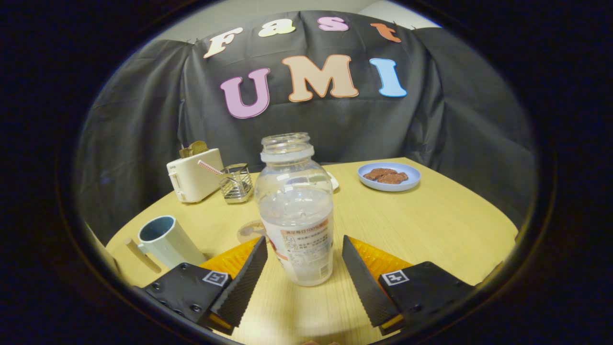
Operator: Before I pick it up, is the bottle wider than 0.1 metres?
Robot: no
